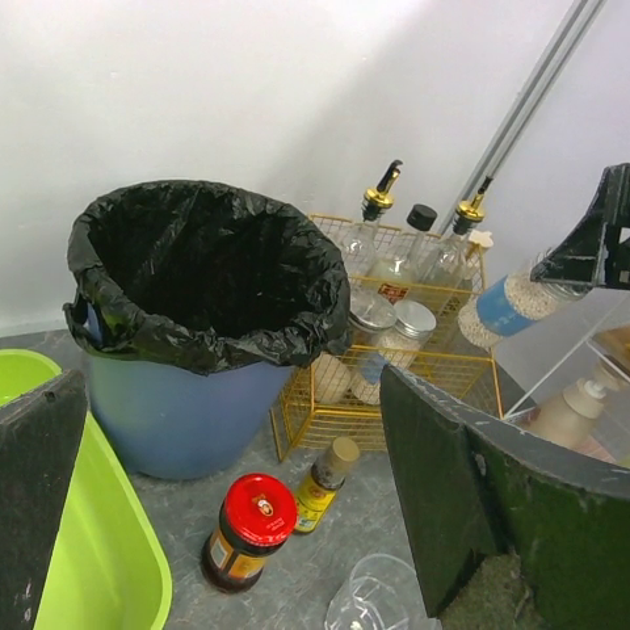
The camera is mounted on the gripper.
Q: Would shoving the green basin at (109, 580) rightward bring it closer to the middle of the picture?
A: Yes
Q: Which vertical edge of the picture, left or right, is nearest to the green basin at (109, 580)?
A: Left
